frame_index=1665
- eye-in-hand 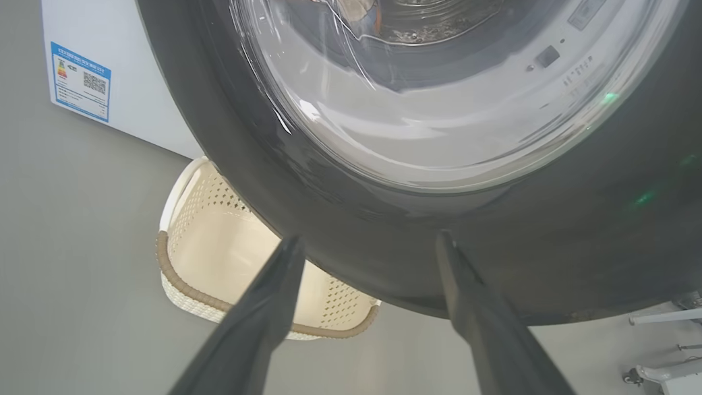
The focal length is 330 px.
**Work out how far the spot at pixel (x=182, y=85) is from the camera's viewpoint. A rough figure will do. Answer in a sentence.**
The spot at pixel (x=182, y=85) appears at a camera distance of 29 centimetres.

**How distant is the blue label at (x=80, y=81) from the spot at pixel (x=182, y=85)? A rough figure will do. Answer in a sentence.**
The real-world distance between the spot at pixel (x=182, y=85) and the blue label at (x=80, y=81) is approximately 24 centimetres.

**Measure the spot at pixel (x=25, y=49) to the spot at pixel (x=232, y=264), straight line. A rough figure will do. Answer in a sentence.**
Going straight from the spot at pixel (x=25, y=49) to the spot at pixel (x=232, y=264) covers 43 centimetres.

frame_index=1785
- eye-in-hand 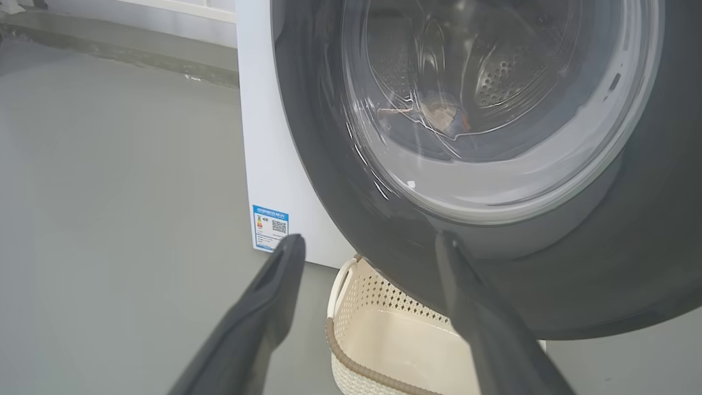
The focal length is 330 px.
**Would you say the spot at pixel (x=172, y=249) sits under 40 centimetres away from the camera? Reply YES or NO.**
NO

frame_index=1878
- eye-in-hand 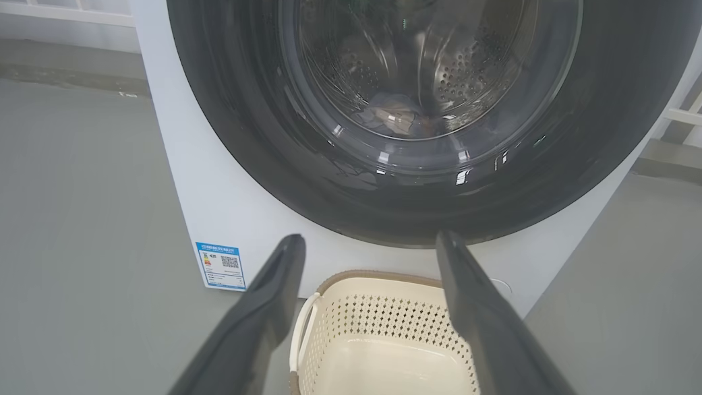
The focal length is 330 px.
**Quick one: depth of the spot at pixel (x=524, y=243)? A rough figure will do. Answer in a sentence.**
The picture puts the spot at pixel (x=524, y=243) at a depth of 46 centimetres.

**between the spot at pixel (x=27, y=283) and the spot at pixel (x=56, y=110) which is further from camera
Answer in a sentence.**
As for the spot at pixel (x=27, y=283) and the spot at pixel (x=56, y=110), the farther away is the spot at pixel (x=56, y=110).

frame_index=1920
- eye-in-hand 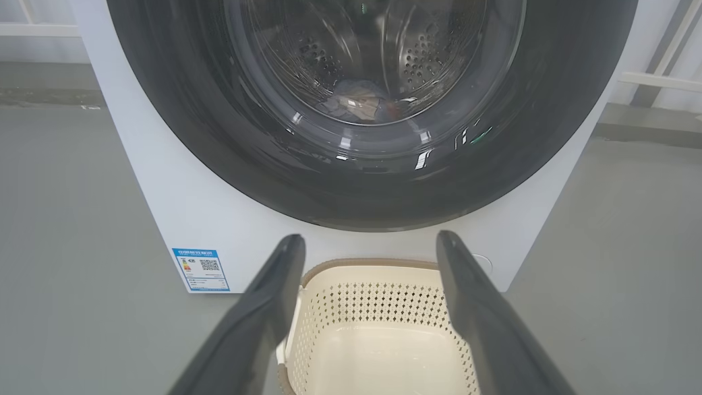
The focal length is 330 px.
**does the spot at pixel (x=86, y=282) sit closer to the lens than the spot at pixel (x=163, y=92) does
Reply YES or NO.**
NO

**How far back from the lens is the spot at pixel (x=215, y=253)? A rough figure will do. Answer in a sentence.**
From the viewpoint of this photo, the spot at pixel (x=215, y=253) is 51 centimetres away.

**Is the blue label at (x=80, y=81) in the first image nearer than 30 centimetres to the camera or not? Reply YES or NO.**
NO

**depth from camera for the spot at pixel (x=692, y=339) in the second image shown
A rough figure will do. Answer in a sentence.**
The distance from the camera to the spot at pixel (x=692, y=339) in the second image shown is 60 centimetres.

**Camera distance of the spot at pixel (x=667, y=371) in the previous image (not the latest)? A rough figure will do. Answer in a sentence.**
From the lens, the spot at pixel (x=667, y=371) in the previous image (not the latest) is about 51 centimetres away.

